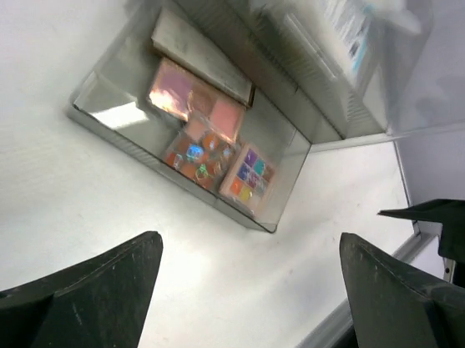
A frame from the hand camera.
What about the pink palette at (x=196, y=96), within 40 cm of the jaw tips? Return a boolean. true
